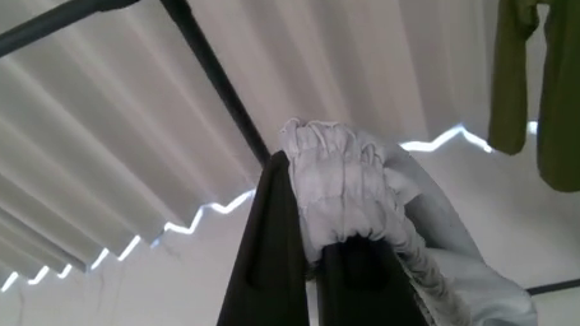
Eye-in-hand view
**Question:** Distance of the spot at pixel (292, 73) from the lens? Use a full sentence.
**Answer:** The distance from the camera to the spot at pixel (292, 73) is 4.3 feet.

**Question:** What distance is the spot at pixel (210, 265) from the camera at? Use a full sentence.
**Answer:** From the viewpoint of this photo, the spot at pixel (210, 265) is 5.2 feet away.

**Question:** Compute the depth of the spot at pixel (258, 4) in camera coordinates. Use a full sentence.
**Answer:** The range from the camera to the spot at pixel (258, 4) is 3.7 feet.

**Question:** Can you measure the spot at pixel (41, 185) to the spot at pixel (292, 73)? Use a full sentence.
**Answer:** The spot at pixel (41, 185) and the spot at pixel (292, 73) sit about 3.3 feet from each other.

